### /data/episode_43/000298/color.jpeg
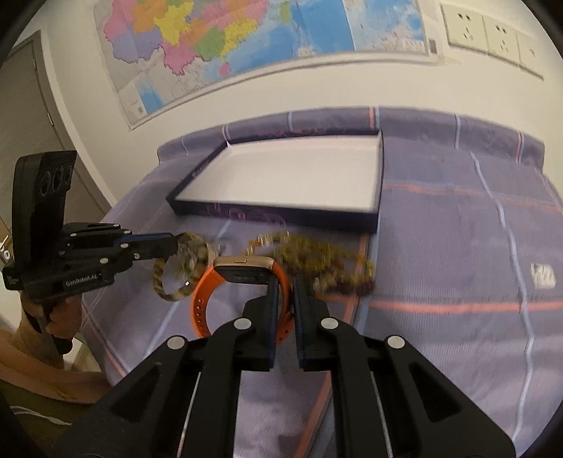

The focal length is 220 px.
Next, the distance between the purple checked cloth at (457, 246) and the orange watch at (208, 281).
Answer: 0.220 m.
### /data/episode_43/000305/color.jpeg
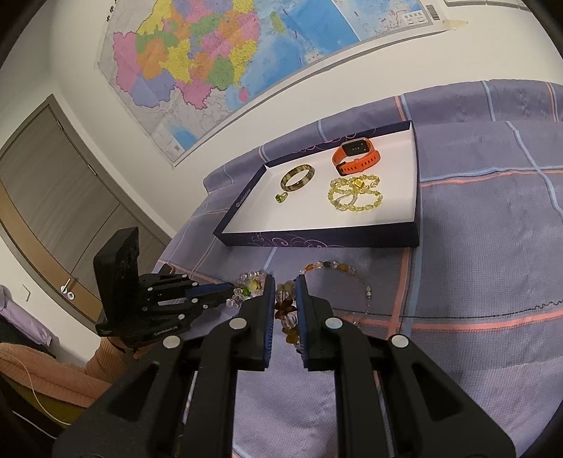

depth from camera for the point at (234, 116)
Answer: 0.478 m.
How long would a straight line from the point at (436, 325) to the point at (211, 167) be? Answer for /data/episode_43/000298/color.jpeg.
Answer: 0.410 m.
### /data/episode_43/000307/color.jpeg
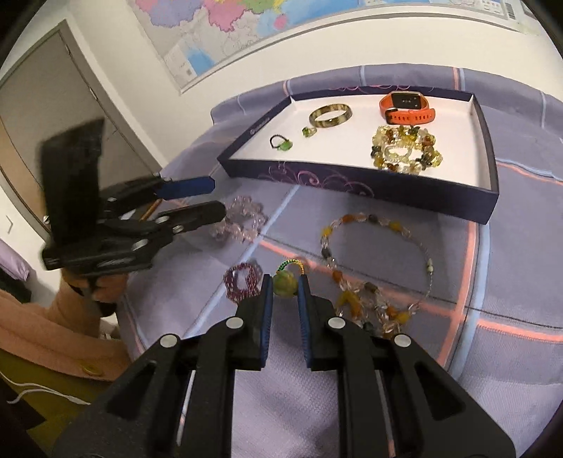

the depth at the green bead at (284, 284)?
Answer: 0.128 m.
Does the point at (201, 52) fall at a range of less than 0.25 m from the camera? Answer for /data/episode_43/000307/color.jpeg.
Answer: Nope.
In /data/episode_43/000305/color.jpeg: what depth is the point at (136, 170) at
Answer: 1.003 m.
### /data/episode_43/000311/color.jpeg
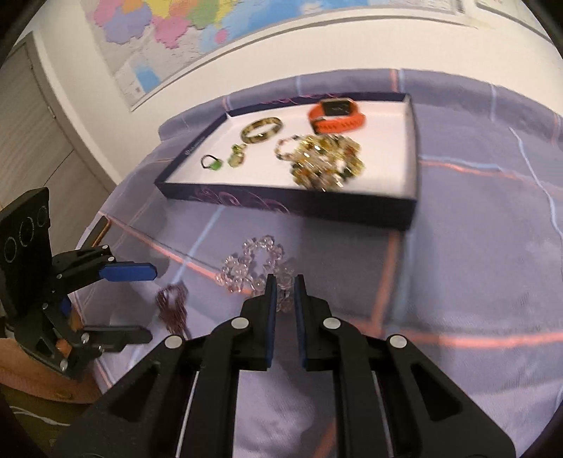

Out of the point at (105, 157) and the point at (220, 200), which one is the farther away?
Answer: The point at (105, 157).
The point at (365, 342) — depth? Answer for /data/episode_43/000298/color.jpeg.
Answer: 0.071 m.
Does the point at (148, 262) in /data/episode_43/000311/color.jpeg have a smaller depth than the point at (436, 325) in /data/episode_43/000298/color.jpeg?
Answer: Nope.
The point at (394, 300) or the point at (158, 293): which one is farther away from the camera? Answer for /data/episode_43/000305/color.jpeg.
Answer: The point at (158, 293).
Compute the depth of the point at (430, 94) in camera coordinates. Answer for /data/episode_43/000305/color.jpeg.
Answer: 0.240 m.
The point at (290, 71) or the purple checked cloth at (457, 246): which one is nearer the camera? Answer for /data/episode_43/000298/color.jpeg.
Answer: The purple checked cloth at (457, 246).
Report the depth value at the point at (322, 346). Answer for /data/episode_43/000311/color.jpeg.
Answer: 0.071 m.
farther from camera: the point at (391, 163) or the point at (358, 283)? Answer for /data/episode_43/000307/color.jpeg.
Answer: The point at (391, 163).
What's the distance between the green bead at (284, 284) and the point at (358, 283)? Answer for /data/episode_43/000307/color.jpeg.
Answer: 0.046 m.
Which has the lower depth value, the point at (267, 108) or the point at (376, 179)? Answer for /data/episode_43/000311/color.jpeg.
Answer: The point at (376, 179).
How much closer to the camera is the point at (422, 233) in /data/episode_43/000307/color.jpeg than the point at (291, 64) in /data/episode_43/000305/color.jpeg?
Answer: 0.197 m.
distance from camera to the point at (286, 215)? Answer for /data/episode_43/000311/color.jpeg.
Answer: 0.175 m.
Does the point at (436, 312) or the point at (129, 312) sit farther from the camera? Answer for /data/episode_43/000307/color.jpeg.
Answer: The point at (129, 312).
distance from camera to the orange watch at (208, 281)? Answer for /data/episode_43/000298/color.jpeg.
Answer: 0.139 m.
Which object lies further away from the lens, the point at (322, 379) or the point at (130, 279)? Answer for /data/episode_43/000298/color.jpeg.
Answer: The point at (130, 279).
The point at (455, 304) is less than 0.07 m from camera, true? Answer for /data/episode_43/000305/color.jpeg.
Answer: Nope.
